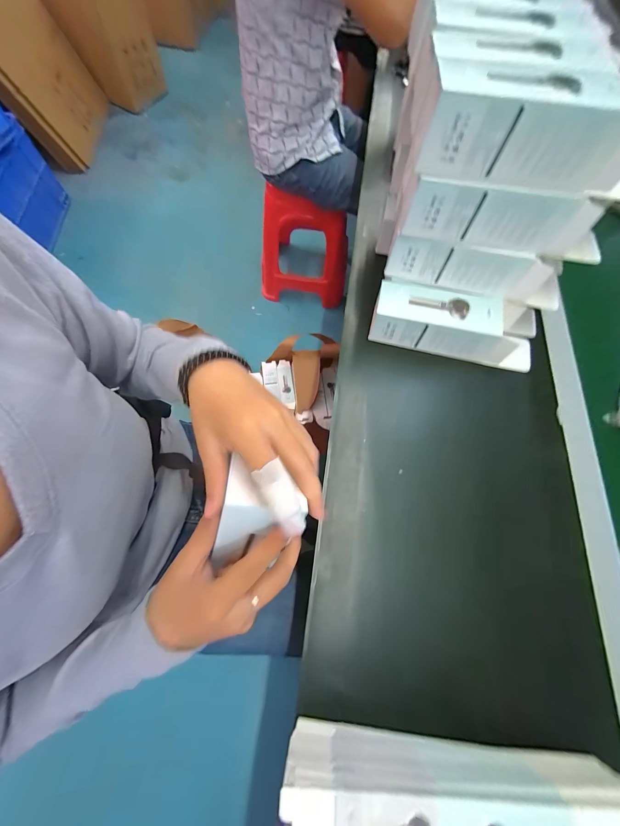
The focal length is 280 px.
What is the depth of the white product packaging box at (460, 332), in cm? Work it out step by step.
Edge pixels: (374, 305), (534, 336)
True size ≈ 22.9 cm
Size in the image = √((534 - 374)² + (336 - 305)²) = 163 px
Distance from the camera = focal length · true size / size in the image = 280 · 22.9 / 163 = 39.3 cm
